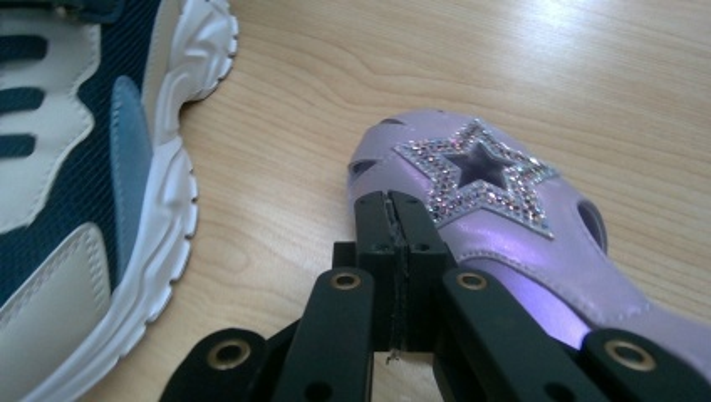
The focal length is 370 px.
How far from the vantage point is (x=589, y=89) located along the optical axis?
0.19 meters

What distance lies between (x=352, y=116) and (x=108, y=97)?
102 mm

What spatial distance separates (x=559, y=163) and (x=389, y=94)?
0.09 m

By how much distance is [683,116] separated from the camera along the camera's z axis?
177 mm

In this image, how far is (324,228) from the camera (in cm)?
15.1

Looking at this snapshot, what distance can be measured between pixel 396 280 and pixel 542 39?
0.19 meters

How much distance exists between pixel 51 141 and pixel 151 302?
0.06m

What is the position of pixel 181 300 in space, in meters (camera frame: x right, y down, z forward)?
(-0.066, 0.038, 0.138)

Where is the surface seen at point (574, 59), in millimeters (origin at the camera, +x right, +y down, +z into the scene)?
(120, -77, 198)

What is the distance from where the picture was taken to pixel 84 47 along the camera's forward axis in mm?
112

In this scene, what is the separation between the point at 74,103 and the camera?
10.9 cm

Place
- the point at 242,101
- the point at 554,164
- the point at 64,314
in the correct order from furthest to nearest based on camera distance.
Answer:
1. the point at 242,101
2. the point at 554,164
3. the point at 64,314

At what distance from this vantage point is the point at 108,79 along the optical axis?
0.12 metres

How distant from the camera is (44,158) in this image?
10.3cm

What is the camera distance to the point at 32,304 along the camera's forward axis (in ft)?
0.31

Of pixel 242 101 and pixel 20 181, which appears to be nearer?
pixel 20 181

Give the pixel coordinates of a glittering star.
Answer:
[475,171]

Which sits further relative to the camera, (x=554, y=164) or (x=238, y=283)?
(x=554, y=164)
